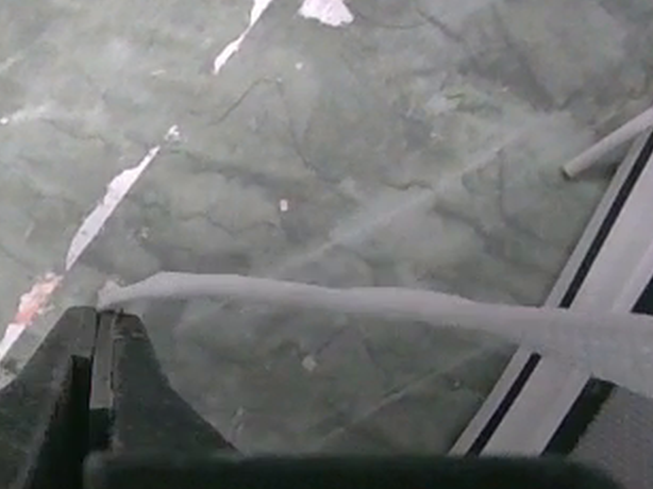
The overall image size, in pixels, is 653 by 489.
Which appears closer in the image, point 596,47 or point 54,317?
point 54,317

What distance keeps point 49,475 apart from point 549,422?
0.284ft

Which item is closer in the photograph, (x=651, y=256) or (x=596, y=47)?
(x=651, y=256)

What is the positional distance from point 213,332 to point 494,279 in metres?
0.049

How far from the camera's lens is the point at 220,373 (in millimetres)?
156

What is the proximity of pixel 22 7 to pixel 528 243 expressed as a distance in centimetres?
9.5

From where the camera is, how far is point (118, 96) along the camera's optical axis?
149mm

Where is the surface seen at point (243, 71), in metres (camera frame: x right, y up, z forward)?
(-0.014, 0.029, 0.155)

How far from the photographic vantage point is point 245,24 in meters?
0.154

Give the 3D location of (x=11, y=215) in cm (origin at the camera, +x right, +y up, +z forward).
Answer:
(-5.2, 0.5, 14.6)

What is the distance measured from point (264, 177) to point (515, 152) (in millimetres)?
44

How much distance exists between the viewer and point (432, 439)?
0.166 metres

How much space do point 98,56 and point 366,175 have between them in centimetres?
4.9

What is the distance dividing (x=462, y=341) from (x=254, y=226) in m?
0.041

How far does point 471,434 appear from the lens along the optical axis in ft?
0.545

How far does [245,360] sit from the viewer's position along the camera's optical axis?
15.7 cm

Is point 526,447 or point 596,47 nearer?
point 526,447

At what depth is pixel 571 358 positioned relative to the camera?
151 millimetres

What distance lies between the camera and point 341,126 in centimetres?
15.9

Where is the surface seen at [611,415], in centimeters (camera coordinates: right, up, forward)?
(4.0, -2.5, 14.4)

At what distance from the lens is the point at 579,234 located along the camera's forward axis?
6.74 inches
